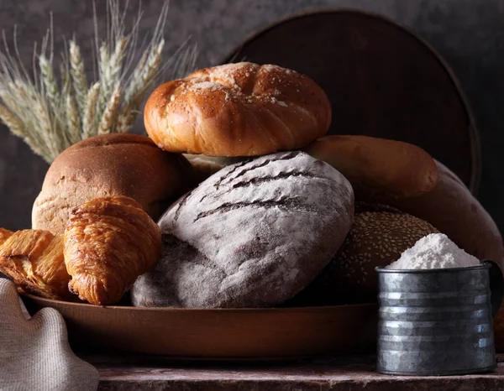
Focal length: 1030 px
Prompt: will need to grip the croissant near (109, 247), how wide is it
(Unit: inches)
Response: Maybe 3 in.

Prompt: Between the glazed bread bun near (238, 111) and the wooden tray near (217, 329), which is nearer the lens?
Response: The wooden tray sits closer.

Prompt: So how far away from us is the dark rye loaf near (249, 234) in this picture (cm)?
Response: Roughly 88 cm from the viewpoint.

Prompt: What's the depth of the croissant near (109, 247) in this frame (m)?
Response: About 0.86 m from the camera.

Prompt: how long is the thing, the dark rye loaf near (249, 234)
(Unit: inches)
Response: Estimated 8 in.

